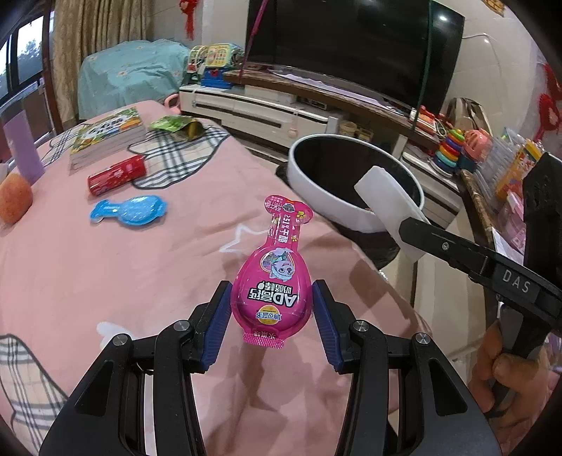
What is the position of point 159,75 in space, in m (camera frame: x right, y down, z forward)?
(-0.810, -1.125, 1.122)

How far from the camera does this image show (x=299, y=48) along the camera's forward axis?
0.90 m

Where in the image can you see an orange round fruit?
(13, 200)

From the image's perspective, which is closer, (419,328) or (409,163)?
(419,328)

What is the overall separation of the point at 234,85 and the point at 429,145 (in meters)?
1.21

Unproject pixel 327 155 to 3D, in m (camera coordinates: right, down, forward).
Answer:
(0.098, -0.129, 0.347)

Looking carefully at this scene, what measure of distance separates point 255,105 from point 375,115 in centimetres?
66.0

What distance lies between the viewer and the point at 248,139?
1302mm

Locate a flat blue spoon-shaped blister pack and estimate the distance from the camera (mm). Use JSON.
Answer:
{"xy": [129, 210], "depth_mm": 199}

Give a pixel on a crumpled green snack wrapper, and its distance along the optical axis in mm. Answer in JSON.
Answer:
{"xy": [175, 125], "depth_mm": 316}

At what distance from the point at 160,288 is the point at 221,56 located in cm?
155.5

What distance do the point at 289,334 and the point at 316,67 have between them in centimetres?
130.6

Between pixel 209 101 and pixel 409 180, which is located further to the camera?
pixel 209 101

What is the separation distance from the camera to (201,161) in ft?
0.94

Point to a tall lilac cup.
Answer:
(22, 147)

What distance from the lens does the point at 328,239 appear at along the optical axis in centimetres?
21.1

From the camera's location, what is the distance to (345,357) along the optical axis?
0.204ft

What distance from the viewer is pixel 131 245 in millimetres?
185

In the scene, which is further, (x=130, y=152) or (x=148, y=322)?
(x=130, y=152)

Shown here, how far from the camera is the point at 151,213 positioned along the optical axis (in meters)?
0.20

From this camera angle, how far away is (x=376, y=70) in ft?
2.57
